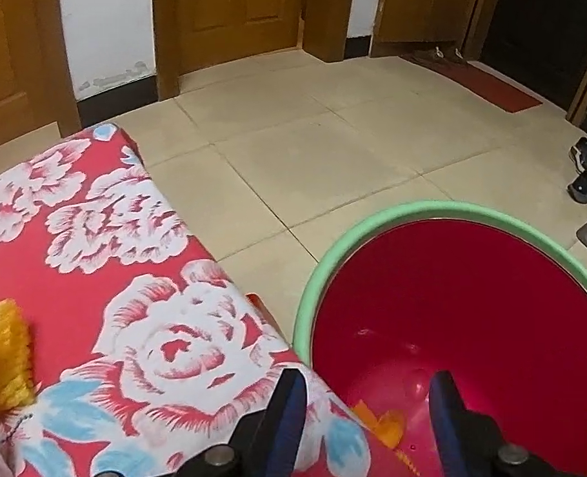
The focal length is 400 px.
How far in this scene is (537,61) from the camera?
1.94 metres

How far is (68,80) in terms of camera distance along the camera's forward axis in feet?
4.23

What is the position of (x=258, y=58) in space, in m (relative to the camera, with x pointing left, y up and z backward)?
(0.219, 0.948, -1.954)

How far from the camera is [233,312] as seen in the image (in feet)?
0.64

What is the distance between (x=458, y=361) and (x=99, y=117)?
1.61 meters

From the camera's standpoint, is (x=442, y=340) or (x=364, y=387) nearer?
(x=442, y=340)

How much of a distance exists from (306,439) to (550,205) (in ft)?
4.50

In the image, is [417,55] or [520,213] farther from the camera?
[417,55]

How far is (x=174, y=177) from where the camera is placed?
1.21 metres

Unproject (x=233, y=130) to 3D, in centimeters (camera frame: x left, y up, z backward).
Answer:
(22.6, 39.3, -140.7)

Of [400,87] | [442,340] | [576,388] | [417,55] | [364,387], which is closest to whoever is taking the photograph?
[576,388]

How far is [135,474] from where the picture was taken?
0.14 metres

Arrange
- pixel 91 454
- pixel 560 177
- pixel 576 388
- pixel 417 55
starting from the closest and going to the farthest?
pixel 91 454 < pixel 576 388 < pixel 560 177 < pixel 417 55

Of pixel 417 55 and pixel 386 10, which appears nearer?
pixel 386 10

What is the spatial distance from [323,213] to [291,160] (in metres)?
0.27

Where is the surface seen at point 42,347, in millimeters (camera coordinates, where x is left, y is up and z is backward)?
(139, -52, -178)

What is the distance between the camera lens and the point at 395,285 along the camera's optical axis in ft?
1.04

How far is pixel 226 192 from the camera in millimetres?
1156

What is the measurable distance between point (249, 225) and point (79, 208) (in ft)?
2.64

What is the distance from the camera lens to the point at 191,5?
1.58 m

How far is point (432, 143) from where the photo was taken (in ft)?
4.60

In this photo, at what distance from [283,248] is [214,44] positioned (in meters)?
1.34

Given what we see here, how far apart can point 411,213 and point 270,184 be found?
93.1cm
